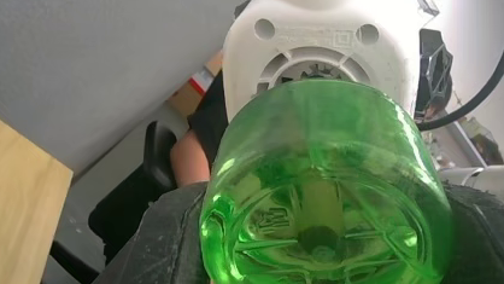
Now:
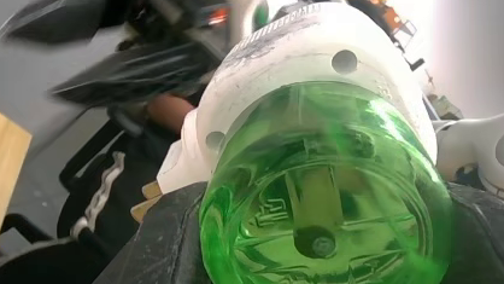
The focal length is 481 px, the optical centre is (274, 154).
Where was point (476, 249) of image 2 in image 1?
on the gripper
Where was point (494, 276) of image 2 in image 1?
on the gripper
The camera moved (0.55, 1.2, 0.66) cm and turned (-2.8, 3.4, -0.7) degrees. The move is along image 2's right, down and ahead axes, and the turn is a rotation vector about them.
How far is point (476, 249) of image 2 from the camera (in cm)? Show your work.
Same point in image 1: it moves with the camera, so can't triangulate
Depth ≈ 7.3 cm
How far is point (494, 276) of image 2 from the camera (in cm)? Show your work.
Same point in image 1: it moves with the camera, so can't triangulate
Depth ≈ 6.9 cm
